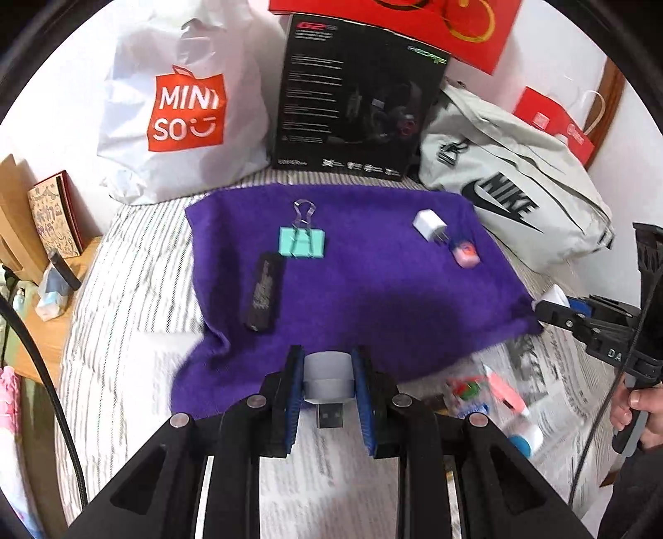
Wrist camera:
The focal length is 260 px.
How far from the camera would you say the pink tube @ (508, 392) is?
Approx. 18.9 cm
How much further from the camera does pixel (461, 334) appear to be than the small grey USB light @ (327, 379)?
Approx. 12.5 cm
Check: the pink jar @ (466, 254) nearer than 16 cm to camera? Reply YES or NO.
NO
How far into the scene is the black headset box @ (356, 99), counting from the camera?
Approx. 25.9 cm
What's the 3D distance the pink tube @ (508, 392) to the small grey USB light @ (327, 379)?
Approx. 20.9 cm
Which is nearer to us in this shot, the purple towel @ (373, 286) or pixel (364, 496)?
Pixel (364, 496)
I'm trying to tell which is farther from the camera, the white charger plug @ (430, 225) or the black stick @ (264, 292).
The white charger plug
